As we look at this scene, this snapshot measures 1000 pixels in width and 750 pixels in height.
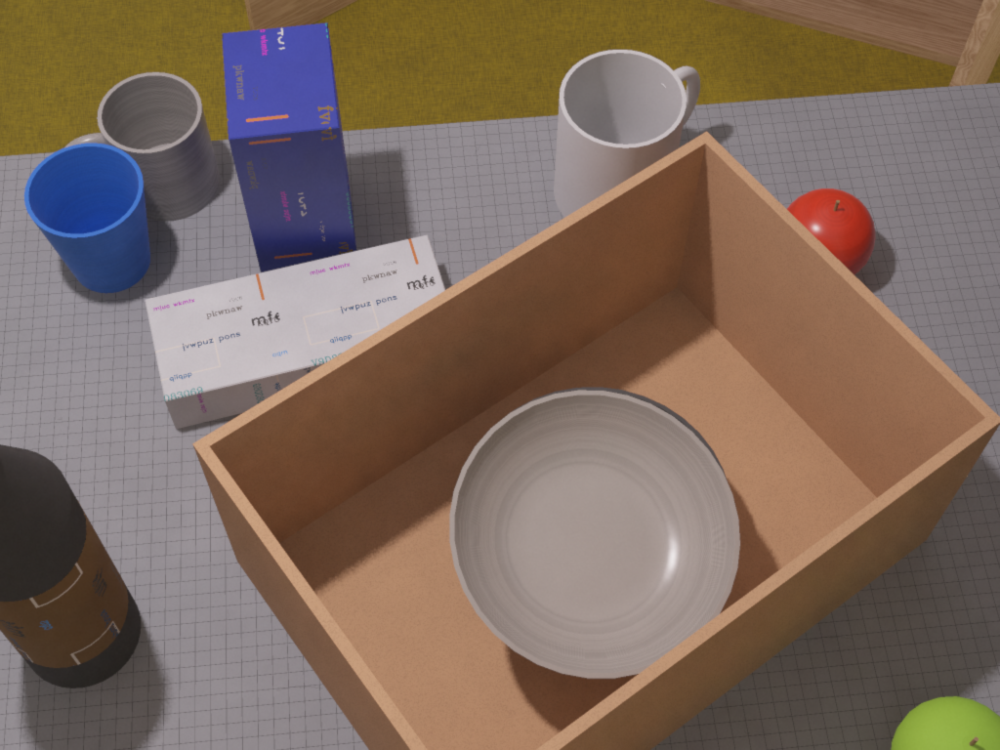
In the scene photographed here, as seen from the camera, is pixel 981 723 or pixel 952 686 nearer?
pixel 981 723

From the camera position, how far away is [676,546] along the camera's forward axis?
91.7 centimetres

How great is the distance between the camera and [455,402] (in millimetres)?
996

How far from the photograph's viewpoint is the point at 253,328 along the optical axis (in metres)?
1.024

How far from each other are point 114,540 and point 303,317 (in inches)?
7.74

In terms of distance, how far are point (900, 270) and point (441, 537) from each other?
1.314ft

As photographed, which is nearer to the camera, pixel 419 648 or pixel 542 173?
pixel 419 648

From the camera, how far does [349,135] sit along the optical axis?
1.162 metres

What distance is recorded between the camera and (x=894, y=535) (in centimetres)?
90.1

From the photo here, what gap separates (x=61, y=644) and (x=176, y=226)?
366 millimetres

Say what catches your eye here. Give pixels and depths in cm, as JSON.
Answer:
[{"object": "mug", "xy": [617, 114], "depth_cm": 112.2}]

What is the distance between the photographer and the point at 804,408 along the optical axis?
40.30 inches

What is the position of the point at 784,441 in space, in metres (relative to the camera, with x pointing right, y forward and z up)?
(0.197, 1.025, -0.046)

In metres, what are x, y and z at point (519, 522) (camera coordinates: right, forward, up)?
(0.012, 0.915, -0.091)

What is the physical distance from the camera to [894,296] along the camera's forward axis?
1089mm

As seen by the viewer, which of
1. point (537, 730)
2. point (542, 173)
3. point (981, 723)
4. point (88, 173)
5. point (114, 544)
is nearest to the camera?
point (981, 723)

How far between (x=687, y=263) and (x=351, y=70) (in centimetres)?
106.5

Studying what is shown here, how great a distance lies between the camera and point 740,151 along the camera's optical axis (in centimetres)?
115.6
